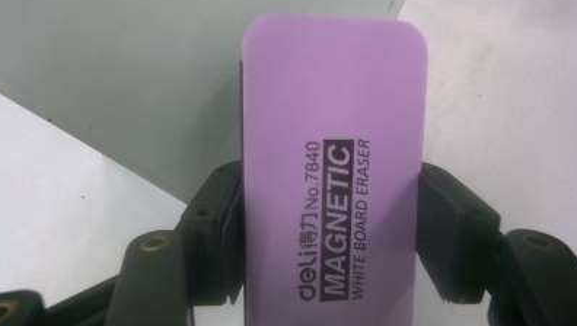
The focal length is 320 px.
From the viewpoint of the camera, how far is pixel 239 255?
7.7 centimetres

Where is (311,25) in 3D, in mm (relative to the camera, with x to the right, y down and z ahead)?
(6, -34, 77)

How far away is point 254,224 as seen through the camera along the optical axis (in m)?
0.08

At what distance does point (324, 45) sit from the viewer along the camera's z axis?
78 mm

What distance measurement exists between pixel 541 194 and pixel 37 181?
0.30 meters

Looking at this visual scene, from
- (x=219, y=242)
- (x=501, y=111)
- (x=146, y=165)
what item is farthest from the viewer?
(x=501, y=111)

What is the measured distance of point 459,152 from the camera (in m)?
0.18

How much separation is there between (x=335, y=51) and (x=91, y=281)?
18.6 cm

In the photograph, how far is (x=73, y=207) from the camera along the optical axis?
0.655ft

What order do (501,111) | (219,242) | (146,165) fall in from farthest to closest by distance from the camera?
(501,111) → (146,165) → (219,242)

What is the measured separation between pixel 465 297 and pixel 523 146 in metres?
0.15

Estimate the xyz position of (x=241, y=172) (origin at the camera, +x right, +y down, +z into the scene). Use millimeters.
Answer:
(-13, 3, 90)

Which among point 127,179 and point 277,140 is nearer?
point 277,140

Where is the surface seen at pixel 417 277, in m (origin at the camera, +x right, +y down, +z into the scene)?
(0.065, 0.058, 0.157)

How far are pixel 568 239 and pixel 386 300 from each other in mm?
142

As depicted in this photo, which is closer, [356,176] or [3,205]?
[356,176]

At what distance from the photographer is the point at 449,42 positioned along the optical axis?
0.21 m

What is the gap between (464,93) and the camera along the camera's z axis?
19.7cm

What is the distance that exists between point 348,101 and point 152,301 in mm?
60

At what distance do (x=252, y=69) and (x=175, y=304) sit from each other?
5.4cm

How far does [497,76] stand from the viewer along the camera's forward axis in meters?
0.20

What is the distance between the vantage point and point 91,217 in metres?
0.20

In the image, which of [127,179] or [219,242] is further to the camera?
[127,179]
